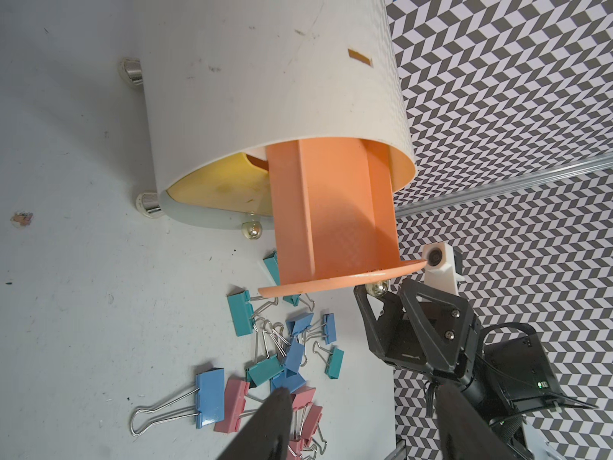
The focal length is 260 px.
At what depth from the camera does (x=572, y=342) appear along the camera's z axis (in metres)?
0.564

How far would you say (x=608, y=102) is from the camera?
0.485 metres

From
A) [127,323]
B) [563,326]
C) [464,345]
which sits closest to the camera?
[464,345]

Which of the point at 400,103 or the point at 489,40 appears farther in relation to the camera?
the point at 489,40

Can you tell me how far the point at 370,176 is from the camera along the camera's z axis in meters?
0.334

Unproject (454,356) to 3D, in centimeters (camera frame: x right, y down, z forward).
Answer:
(12.8, 10.2, 20.1)

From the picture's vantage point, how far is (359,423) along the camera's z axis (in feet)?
1.810

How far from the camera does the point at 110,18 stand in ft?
1.018

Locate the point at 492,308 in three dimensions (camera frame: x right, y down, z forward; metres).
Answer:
(0.574, 0.226, 0.703)

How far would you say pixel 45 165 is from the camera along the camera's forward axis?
0.247 metres

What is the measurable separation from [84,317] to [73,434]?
3.22 inches

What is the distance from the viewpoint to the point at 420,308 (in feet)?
0.698

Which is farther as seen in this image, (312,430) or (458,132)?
(458,132)

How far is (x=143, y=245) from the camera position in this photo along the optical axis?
290 millimetres

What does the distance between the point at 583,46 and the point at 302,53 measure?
0.601 m

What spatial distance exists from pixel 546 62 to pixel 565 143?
0.290 metres

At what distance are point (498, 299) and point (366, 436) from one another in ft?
1.752

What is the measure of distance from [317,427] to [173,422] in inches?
9.94

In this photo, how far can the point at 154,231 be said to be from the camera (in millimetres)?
300

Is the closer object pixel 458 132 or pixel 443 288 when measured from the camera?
pixel 443 288

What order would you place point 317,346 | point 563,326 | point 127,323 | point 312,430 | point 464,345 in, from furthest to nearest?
point 563,326
point 317,346
point 312,430
point 127,323
point 464,345

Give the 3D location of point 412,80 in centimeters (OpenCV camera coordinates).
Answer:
(22.3, -28.9, 51.5)

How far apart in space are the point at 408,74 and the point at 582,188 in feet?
2.072
